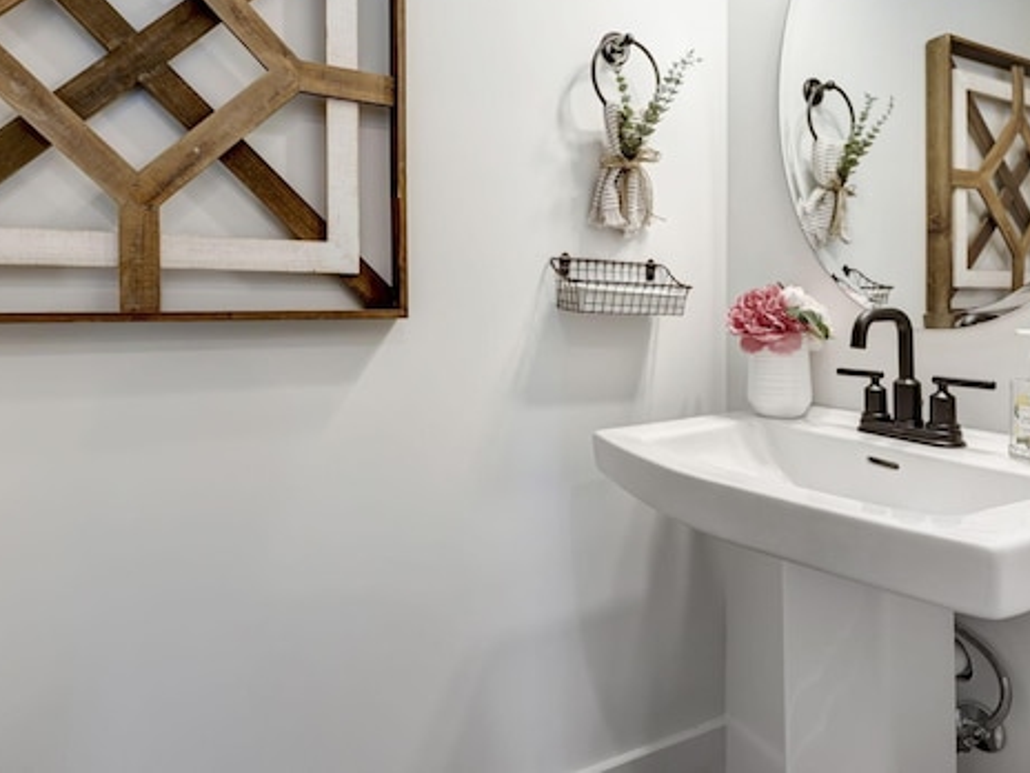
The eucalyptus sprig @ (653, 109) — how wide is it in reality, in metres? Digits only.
0.10

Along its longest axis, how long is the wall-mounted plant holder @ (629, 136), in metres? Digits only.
0.32

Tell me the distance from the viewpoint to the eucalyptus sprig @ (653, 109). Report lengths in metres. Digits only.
1.40

